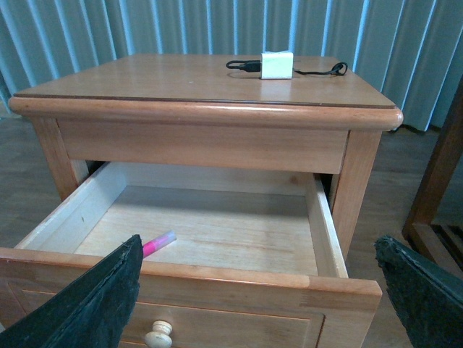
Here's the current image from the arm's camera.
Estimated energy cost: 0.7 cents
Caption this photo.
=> Wooden table with its drawer pulled open
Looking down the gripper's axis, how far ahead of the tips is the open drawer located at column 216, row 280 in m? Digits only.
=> 0.087
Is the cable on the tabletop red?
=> No, it's black.
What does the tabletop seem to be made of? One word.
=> Wood
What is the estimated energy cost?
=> The estimated energy cost is 0.7 cents.
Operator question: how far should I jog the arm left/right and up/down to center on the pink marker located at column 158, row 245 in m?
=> left: 0.113 / down: 0.218
